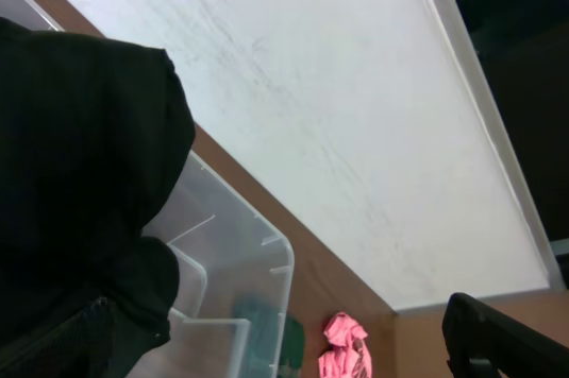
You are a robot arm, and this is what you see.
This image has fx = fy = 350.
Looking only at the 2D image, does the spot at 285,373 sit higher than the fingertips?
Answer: no
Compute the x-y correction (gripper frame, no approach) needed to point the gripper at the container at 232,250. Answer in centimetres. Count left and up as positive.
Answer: [4.7, -17.4]
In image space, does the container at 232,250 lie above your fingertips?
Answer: yes
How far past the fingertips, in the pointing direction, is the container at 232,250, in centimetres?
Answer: 27.3
